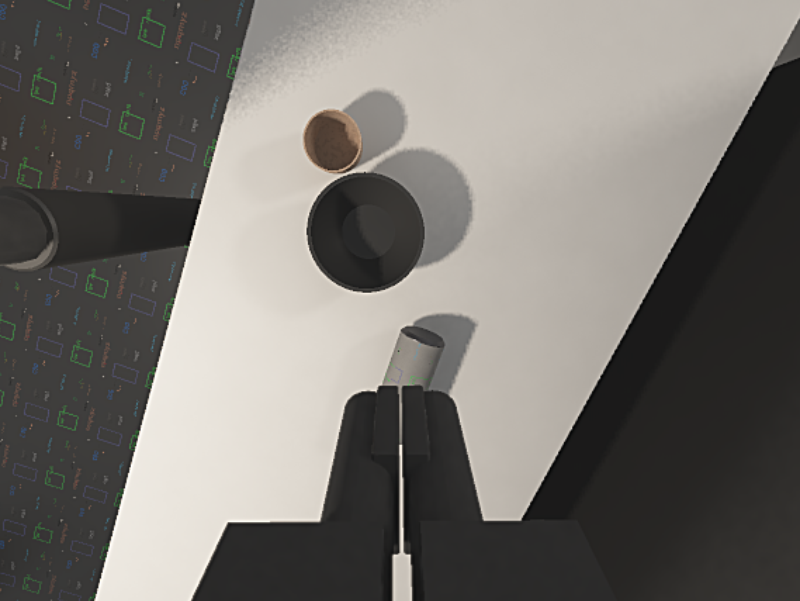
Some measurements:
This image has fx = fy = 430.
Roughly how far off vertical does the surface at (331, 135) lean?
Approx. 90 deg.
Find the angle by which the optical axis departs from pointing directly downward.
Approx. 11 deg.
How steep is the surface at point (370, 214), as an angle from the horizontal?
Approx. 0 deg.
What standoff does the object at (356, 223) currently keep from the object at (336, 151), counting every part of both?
Approx. 0.6 cm.
